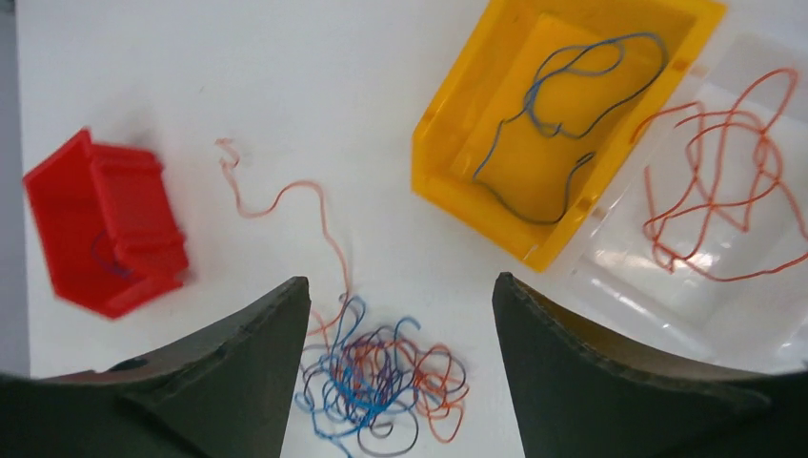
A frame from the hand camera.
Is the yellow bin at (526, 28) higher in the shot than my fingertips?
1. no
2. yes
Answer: 2.
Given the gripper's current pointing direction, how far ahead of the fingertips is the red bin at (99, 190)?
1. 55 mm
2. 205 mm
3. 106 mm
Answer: 2.
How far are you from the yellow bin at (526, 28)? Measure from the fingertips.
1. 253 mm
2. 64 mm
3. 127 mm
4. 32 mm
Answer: 1.
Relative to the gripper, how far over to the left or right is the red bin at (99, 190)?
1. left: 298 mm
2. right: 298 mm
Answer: 1.
